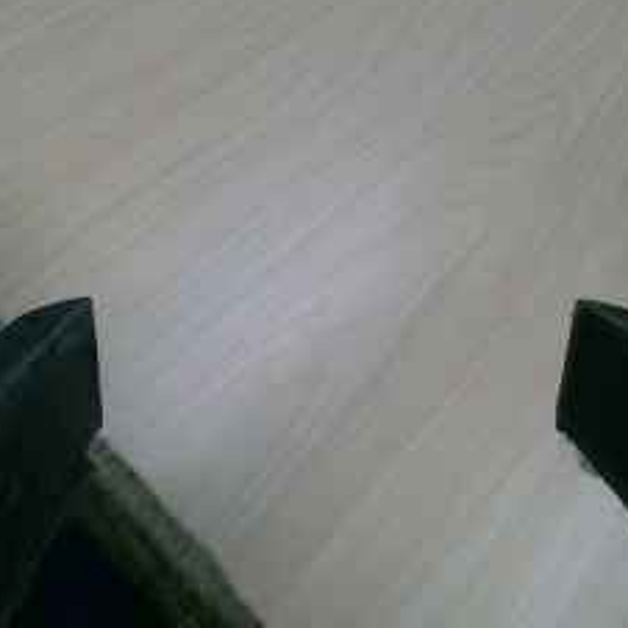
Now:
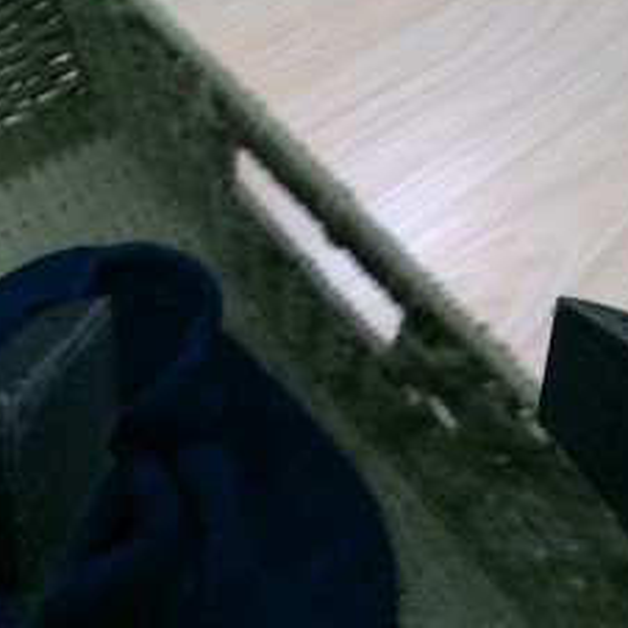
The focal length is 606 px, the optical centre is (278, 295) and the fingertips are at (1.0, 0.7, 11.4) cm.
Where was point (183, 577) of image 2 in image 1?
out of view
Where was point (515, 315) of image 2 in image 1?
[327, 390]
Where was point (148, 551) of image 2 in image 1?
out of view
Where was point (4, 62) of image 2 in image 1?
out of view
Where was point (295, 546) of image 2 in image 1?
out of view
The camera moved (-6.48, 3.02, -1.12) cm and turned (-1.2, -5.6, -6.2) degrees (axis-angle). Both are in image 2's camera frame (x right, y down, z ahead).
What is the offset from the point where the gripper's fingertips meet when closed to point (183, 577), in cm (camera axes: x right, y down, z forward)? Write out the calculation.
Match in image 1: out of view, so can't triangulate
Depth by eye ≈ 16.5 cm
Right of the camera = (x − centre x) × depth ÷ focal length = (183 − 278) × 16.5 ÷ 606 = -2.6 cm
Down from the camera = (y − centre y) × depth ÷ focal length = (577 − 295) × 16.5 ÷ 606 = 7.7 cm
From the fingertips = (right, down, depth) − fingertips = (-2.6, 7.7, 16.5) − (1.0, 0.7, 11.4) = (-3.6, 7.0, 5.1) cm
If I closed now, would that point be between the fingertips? no
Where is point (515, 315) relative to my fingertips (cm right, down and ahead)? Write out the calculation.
Match in image 1: (327, 390)
Lens distortion: small
Corrected for the turn = (327, 390) rotated by (1.2, 5.6, 6.2) degrees = (377, 386)
Shift in x = 377 − 515 = -138 px
Pixels from centre = 377 − 278 = 99 px
Depth = (focal length × move right − pixels from centre × move ahead) ÷ shift = (606 × (-6.48) − 99 × (-1.12)) ÷ (-138) = (-3926.88 − (-110.88)) ÷ (-138) = -3816 ÷ (-138) = 27.7 cm
Right of the camera = (x − centre x) × depth ÷ focal length = (515 − 278) × 27.7 ÷ 606 = 10.8 cm
Down from the camera = (y − centre y) × depth ÷ focal length = (315 − 295) × 27.7 ÷ 606 = 0.9 cm
From the fingertips = (right, down, depth) − fingertips = (10.8, 0.9, 27.7) − (1.0, 0.7, 11.4) = (9.8, 0.2, 16.3) cm
If I closed now, would that point be between the fingertips? no
